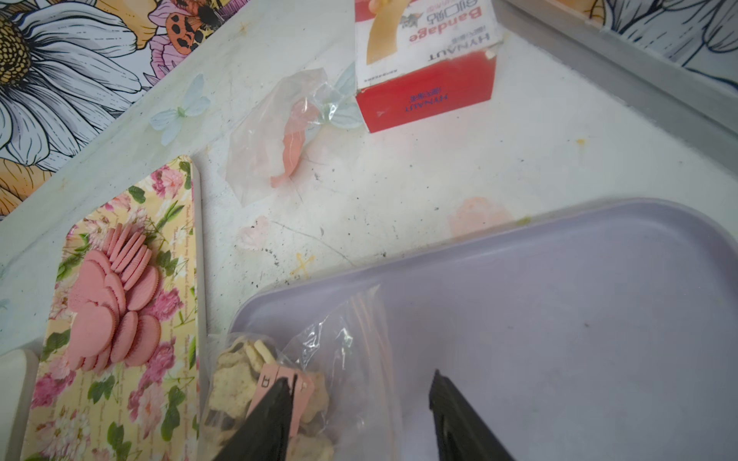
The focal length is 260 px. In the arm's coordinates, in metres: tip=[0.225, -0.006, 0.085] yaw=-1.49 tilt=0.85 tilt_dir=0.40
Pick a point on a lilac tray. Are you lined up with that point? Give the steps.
Lilac tray: pixel (575, 317)
Where the gripper would land if lowered straight down: (405, 366)
Offset right in the image ≈ 0.098 m
Offset up in the image ≈ 0.027 m
Image right, in the arm's axes = (cos(yaw), sin(yaw)) = (cos(-1.49), sin(-1.49)) = (0.081, -0.997)
Image up, in the arm's axes = (-sin(yaw), cos(yaw)) = (0.997, 0.081)
Move = offset right · image right + offset up · image up = 0.098 · (0.081, -0.997) + 0.027 · (0.997, 0.081) = (0.035, -0.096) m
Goal = tip + move = (0.225, -0.006) + (0.035, -0.096) = (0.260, -0.102) m
Distance to move = √(0.035² + (-0.096)²) = 0.102 m
Lined up (within 0.02 m)? 0.102 ≥ 0.02, so no
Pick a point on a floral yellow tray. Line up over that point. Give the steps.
Floral yellow tray: pixel (124, 413)
Where the gripper would land if lowered straight down: (405, 366)
Offset right in the image ≈ -0.252 m
Offset up in the image ≈ -0.047 m
Image right, in the arm's axes = (cos(yaw), sin(yaw)) = (cos(-1.49), sin(-1.49)) = (0.081, -0.997)
Image up, in the arm's axes = (-sin(yaw), cos(yaw)) = (0.997, 0.081)
Move = offset right · image right + offset up · image up = -0.252 · (0.081, -0.997) + (-0.047) · (0.997, 0.081) = (-0.067, 0.247) m
Goal = tip + move = (0.225, -0.006) + (-0.067, 0.247) = (0.158, 0.241) m
Distance to move = √((-0.067)² + 0.247²) = 0.256 m
Lined up before the move (within 0.02 m)? 0.256 ≥ 0.02, so no
